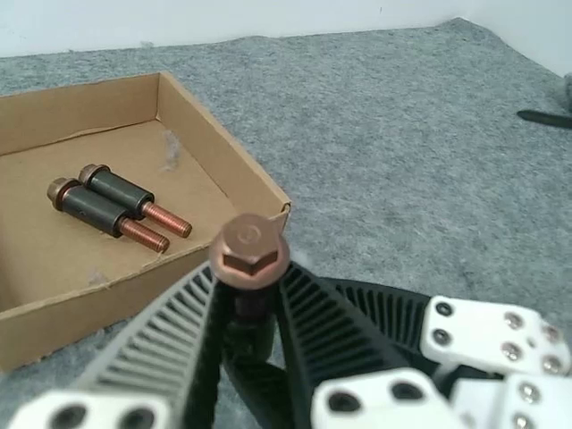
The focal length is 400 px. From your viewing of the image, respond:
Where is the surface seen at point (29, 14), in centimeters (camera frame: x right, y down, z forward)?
(-24.3, -19.0, 37.8)

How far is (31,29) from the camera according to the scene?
0.388 m

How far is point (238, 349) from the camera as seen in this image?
0.418ft

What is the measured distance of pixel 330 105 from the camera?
44.4 centimetres

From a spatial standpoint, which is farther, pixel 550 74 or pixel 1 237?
pixel 550 74

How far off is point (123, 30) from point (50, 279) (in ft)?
1.009

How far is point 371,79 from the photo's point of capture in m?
0.503

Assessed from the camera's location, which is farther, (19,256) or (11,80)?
(11,80)

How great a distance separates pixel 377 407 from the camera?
0.069 metres

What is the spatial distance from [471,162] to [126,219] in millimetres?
330

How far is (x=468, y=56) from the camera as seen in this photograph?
1.982 feet

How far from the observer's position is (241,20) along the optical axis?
49.7 centimetres

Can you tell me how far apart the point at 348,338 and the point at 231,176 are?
0.223m

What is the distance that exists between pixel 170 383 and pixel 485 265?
0.939ft

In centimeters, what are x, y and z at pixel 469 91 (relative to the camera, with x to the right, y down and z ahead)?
(23.7, -16.2, 52.3)

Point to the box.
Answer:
(223, 144)

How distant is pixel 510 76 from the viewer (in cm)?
57.9

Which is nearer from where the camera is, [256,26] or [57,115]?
[57,115]
